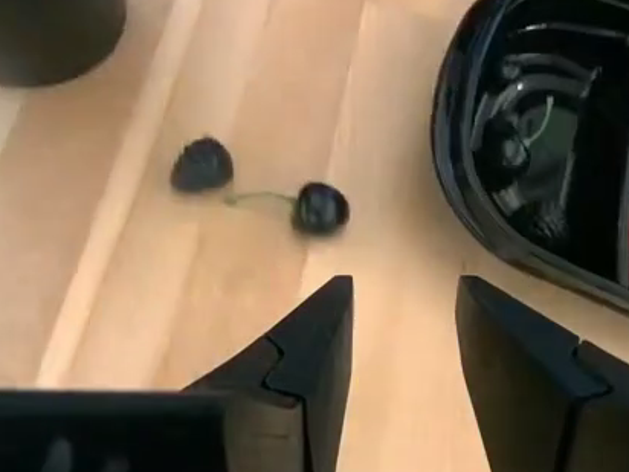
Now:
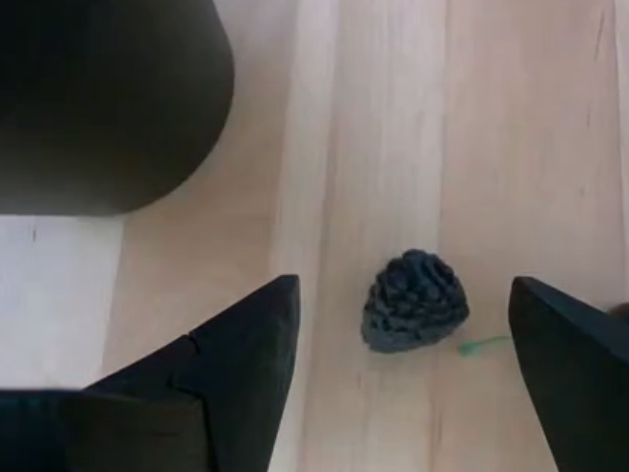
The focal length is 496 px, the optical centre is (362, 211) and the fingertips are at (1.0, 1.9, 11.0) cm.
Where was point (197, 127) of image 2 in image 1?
[95, 43]
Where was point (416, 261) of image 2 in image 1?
[209, 142]
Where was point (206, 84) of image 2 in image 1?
[108, 20]
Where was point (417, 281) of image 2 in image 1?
[209, 156]
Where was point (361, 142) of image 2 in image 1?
[195, 81]
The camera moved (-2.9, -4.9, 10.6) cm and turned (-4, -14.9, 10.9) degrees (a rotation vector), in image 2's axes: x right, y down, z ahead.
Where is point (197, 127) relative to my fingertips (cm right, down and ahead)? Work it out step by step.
Same point in image 1: (95, 43)
Lens distortion: small
With the camera's turn undone = (95, 43) rotated by (4, 14.9, -10.9) degrees = (213, 61)
Shift in y = 61 - 127 = -66 px
Pixels from centre = 61 - 211 = -150 px
Depth = (focal length · move down - pixels from centre · move ahead) / shift = (496 · (-4.9) - (-150) · 10.6) / (-66) = (-2430.4 - (-1590)) / (-66) = -840.4 / (-66) = 12.7 cm
Right of the camera = (x - centre x) · depth / focal length = (197 - 362) · 12.7 / 496 = -4.2 cm
Down from the camera = (y - centre y) · depth / focal length = (127 - 211) · 12.7 / 496 = -2.2 cm
Offset = (right, down, depth) - fingertips = (-4.2, -2.2, 12.7) - (1.0, 1.9, 11.0) = (-5.2, -4.1, 1.7) cm
Between the fingers? no
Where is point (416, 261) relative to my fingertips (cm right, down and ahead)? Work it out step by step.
Same point in image 1: (209, 142)
Lens distortion: small
With the camera's turn undone = (209, 142) rotated by (4, 14.9, -10.9) degrees = (328, 128)
Shift in y = 128 - 261 = -133 px
Pixels from centre = 128 - 211 = -83 px
Depth = (focal length · move down - pixels from centre · move ahead) / shift = (496 · (-4.9) - (-83) · 10.6) / (-133) = (-2430.4 - (-879.8)) / (-133) = -1550.6 / (-133) = 11.7 cm
Right of the camera = (x - centre x) · depth / focal length = (416 - 362) · 11.7 / 496 = 1.3 cm
Down from the camera = (y - centre y) · depth / focal length = (261 - 211) · 11.7 / 496 = 1.2 cm
Offset = (right, down, depth) - fingertips = (1.3, 1.2, 11.7) - (1.0, 1.9, 11.0) = (0.3, -0.7, 0.7) cm
Between the fingers? maybe
